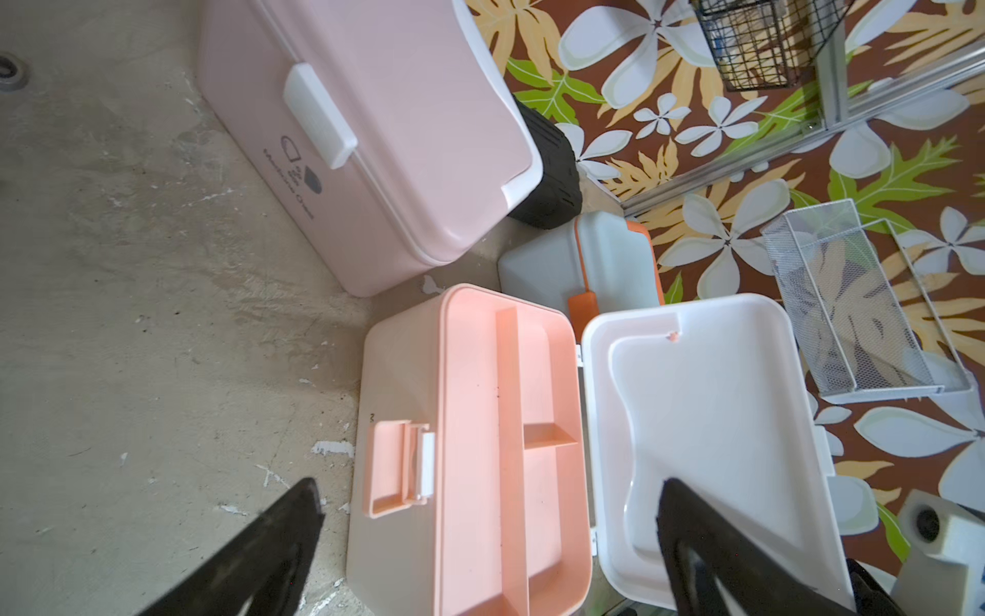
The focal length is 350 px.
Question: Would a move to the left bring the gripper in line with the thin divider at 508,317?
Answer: no

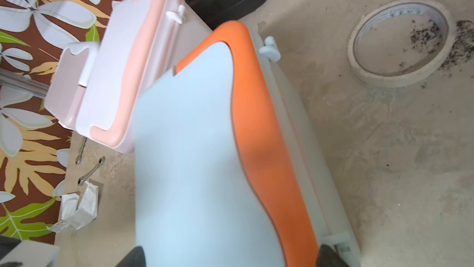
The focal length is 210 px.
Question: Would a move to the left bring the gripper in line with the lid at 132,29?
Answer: yes

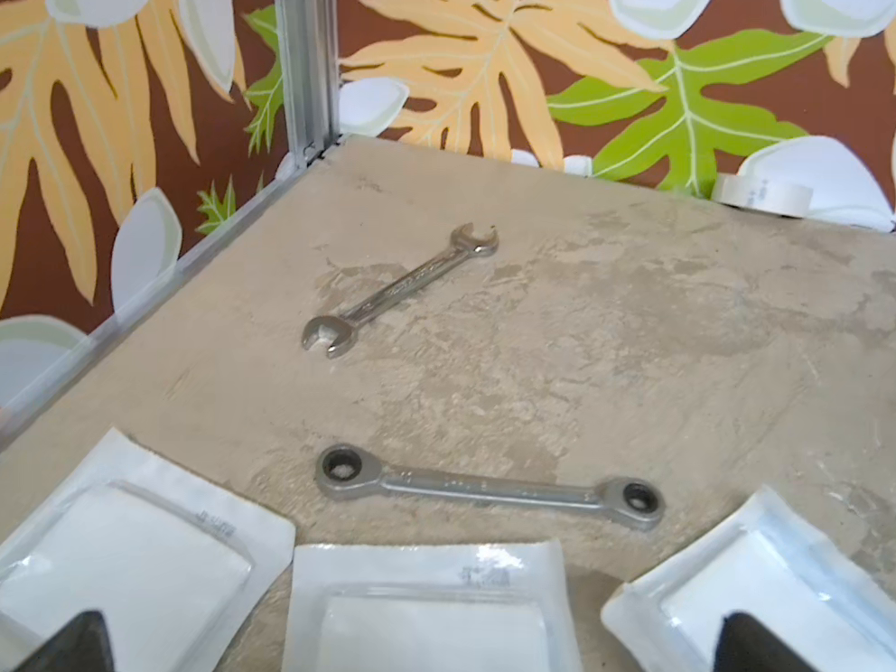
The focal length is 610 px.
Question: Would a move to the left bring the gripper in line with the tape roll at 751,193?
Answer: no

